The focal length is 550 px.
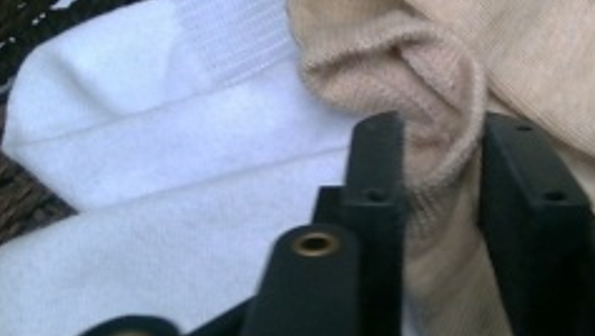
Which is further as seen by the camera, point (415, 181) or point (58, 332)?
point (58, 332)

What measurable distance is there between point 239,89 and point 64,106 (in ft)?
0.14

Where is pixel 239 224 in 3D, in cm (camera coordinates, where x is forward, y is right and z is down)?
(11.4, -1.1, 1.1)

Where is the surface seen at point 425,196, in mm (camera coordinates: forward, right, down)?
(86, 20, 5)

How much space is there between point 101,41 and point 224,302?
8.0 cm

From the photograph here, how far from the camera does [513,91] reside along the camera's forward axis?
0.11 meters

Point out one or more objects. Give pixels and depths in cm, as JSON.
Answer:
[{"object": "white sock", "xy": [164, 139], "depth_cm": 13.1}, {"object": "beige sock", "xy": [423, 78], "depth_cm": 9.2}]

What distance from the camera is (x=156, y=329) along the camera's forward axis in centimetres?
6.6

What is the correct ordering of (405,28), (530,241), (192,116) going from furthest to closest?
(192,116) > (405,28) > (530,241)

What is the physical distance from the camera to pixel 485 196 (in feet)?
0.29

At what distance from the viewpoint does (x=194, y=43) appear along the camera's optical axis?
0.478ft

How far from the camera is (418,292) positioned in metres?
0.09

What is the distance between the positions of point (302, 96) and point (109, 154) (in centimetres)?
4.7

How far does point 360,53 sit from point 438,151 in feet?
0.09

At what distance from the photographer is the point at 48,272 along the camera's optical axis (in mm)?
126

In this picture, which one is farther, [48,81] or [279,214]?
[48,81]

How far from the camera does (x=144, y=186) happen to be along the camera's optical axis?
0.13 m

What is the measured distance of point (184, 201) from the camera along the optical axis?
0.392 feet
